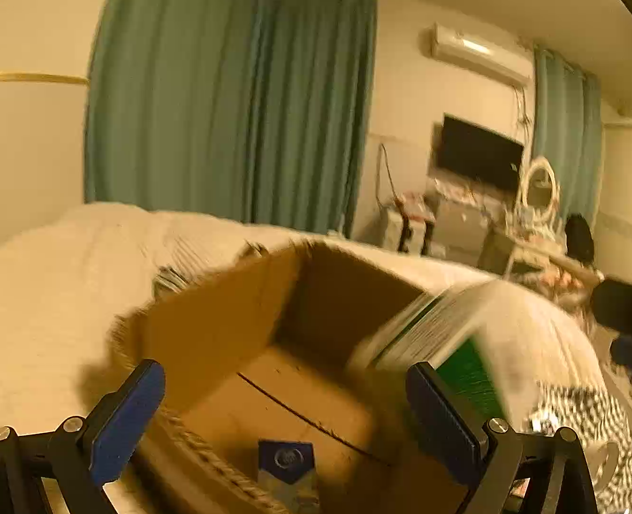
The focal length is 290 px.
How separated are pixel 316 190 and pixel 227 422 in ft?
6.98

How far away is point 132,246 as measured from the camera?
0.48 m

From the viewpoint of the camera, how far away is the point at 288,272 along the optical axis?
12.53 inches

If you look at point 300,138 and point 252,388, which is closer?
point 252,388

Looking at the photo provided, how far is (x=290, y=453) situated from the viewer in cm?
20.5

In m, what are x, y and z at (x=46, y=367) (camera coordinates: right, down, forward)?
(-0.264, 0.105, 0.180)

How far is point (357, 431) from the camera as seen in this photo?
26.7 cm

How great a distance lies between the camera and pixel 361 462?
0.767 ft

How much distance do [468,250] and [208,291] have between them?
198.4 centimetres

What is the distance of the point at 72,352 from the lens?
0.714 ft

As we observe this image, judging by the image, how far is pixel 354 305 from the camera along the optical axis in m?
0.33

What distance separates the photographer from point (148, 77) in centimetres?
86.7

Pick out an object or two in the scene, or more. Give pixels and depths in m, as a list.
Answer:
- cardboard box [220,314]: 0.232 m
- blue tissue pack [290,475]: 0.186 m

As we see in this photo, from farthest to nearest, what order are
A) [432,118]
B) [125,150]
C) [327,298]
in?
[432,118]
[125,150]
[327,298]

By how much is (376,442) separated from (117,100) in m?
1.18

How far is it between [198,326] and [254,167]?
218.7 cm

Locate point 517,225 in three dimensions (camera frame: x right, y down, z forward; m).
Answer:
(1.536, -0.269, 1.830)

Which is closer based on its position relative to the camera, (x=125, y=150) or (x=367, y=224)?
(x=125, y=150)
